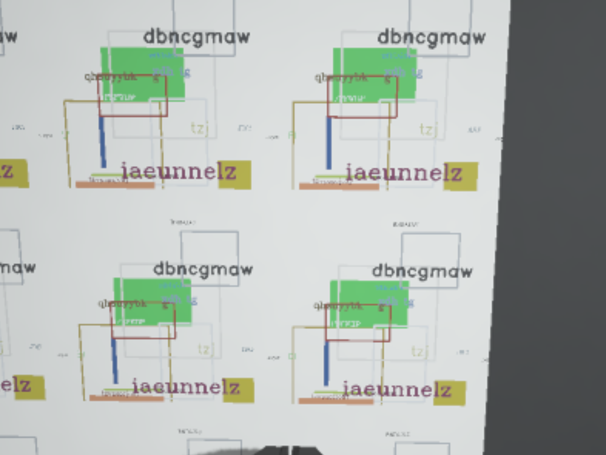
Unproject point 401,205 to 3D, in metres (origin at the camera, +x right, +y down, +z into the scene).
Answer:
(0.029, -0.006, 0.134)

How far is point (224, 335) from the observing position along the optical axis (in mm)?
137

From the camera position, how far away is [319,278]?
5.34 inches

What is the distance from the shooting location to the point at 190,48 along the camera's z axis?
13.6 cm

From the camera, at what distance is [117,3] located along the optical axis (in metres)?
0.137

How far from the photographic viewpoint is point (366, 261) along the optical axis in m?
0.135

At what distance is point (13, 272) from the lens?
5.53 inches

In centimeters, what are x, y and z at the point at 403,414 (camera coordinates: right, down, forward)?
(3.2, 5.8, 13.5)

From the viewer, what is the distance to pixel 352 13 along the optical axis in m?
0.134

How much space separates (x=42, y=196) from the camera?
13.9 centimetres

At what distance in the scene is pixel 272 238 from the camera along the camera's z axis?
0.136 meters

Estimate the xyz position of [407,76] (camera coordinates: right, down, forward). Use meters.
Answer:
(0.030, -0.042, 0.133)
